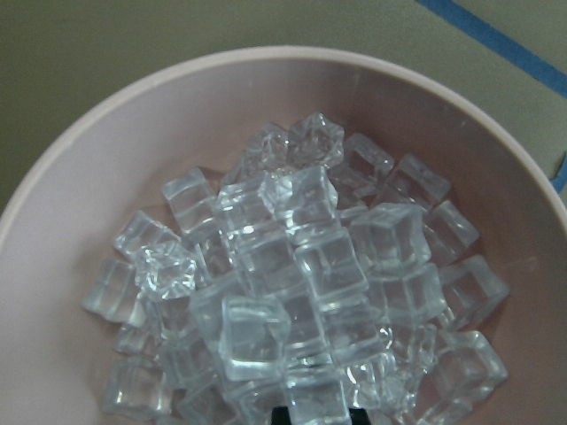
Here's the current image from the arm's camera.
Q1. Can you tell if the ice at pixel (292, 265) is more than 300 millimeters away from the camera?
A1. no

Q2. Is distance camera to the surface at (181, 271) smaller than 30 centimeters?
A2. yes

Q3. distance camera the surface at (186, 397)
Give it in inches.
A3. 7.0 inches

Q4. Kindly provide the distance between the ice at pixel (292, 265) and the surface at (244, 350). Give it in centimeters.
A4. 3.8 centimeters

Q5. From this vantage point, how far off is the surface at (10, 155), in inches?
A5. 8.6 inches

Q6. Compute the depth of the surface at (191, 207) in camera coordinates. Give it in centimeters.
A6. 18.1 centimeters

